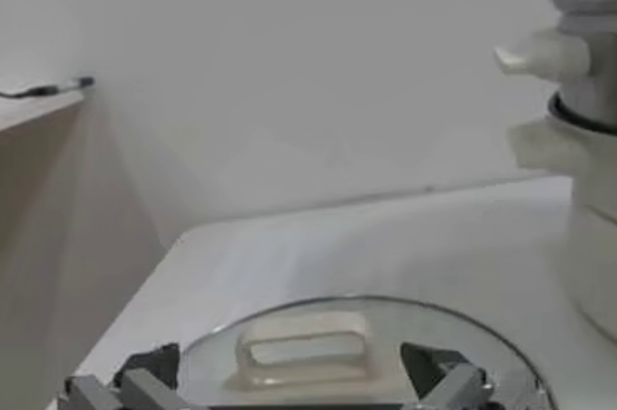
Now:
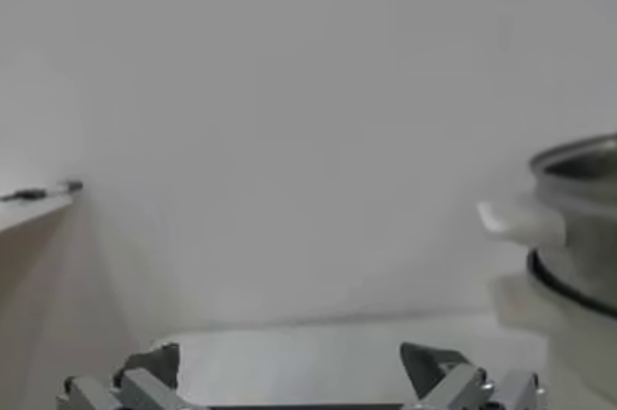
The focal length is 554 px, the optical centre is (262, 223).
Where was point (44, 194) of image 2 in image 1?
[56, 90]
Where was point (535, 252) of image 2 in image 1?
[557, 96]
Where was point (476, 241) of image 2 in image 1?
[499, 111]
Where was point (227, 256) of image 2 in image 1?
[244, 143]
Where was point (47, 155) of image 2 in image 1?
[56, 51]
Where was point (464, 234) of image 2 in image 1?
[487, 105]
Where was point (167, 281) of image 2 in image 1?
[186, 173]
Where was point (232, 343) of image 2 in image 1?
[254, 229]
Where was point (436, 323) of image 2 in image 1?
[458, 197]
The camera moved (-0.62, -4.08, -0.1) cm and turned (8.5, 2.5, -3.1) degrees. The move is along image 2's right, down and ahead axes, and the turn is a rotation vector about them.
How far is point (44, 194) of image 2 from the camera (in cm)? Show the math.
In image 1: (56, 90)
Lens distortion: small
Corrected for the turn = (56, 90) rotated by (-8.5, -2.5, 3.1) degrees = (39, 162)
Disparity in y = 162 - 194 = -32 px
Pixels from centre = 162 - 223 = -61 px
Depth = (focal length · move down - pixels from centre · move ahead) / disparity = (554 · (-4.08) - (-61) · (-0.1)) / (-32) = (-2260.32 - 6.1) / (-32) = -2266.42 / (-32) = 70.8 cm
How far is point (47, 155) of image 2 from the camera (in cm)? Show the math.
In image 1: (56, 51)
Lens distortion: small
Corrected for the turn = (56, 51) rotated by (-8.5, -2.5, 3.1) degrees = (43, 124)
Disparity in y = 124 - 155 = -31 px
Pixels from centre = 124 - 223 = -99 px
Depth = (focal length · move down - pixels from centre · move ahead) / disparity = (554 · (-4.08) - (-99) · (-0.1)) / (-31) = (-2260.32 - 9.9) / (-31) = -2270.22 / (-31) = 73.2 cm
